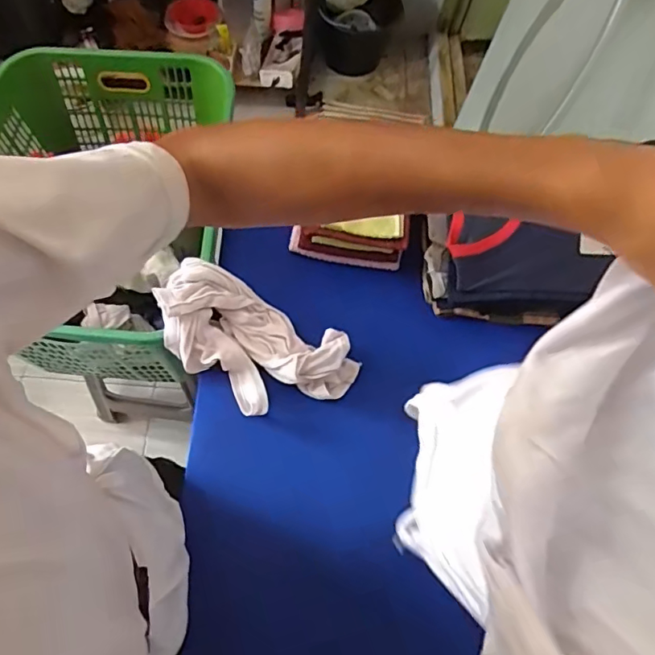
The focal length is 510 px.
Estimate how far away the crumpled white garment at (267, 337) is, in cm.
69.3
